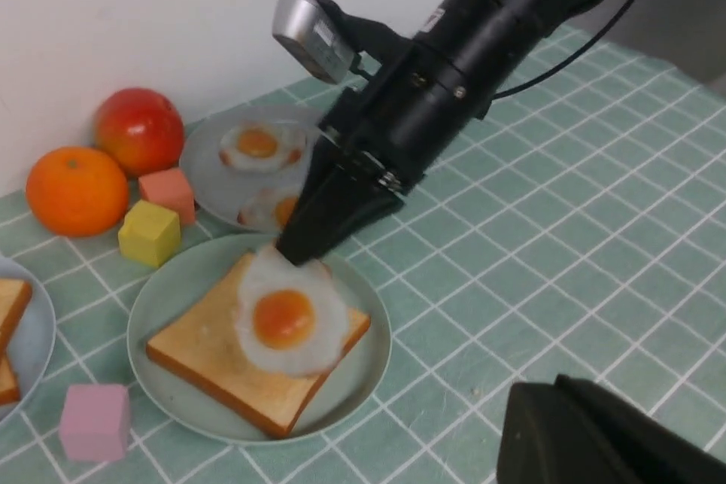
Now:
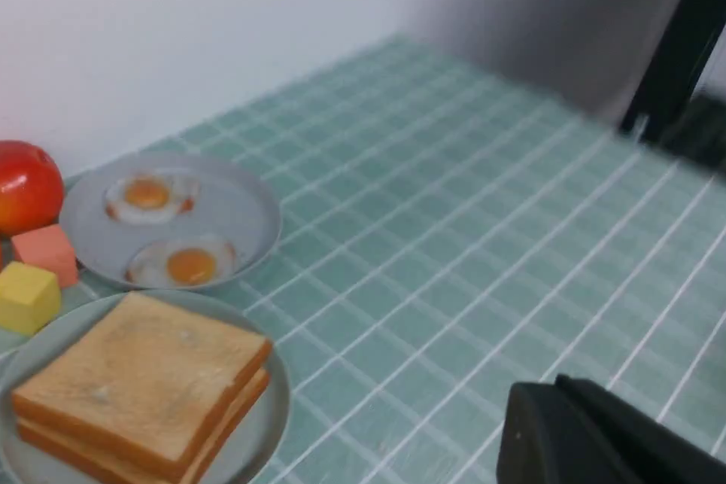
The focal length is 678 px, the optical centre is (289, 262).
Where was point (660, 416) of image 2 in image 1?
out of view
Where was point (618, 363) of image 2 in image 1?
[718, 332]
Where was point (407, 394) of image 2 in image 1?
[502, 345]
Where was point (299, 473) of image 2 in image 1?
[395, 409]
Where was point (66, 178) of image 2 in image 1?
[186, 125]
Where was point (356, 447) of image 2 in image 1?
[451, 390]
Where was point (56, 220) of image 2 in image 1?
[176, 164]
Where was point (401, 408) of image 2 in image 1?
[496, 358]
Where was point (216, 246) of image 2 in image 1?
hidden
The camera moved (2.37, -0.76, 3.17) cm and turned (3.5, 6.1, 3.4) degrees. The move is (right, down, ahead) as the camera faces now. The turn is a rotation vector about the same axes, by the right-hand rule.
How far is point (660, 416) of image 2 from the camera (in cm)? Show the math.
In image 1: out of view, so can't triangulate
Depth by eye ≈ 49.7 cm
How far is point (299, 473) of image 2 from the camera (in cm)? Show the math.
In image 1: (395, 409)
Lens distortion: small
With the camera's turn undone = (395, 409) rotated by (-3.5, -6.1, -3.4) degrees = (333, 447)
Shift in x = 333 − 299 = 34 px
Pixels from centre = 333 − 289 = 44 px
Depth = (focal length × move right − pixels from centre × move ahead) / shift = (678 × 2.37 − 44 × 3.17) / 34 = (1606.86 − 139.48) / 34 = 1467.38 / 34 = 43.2 cm
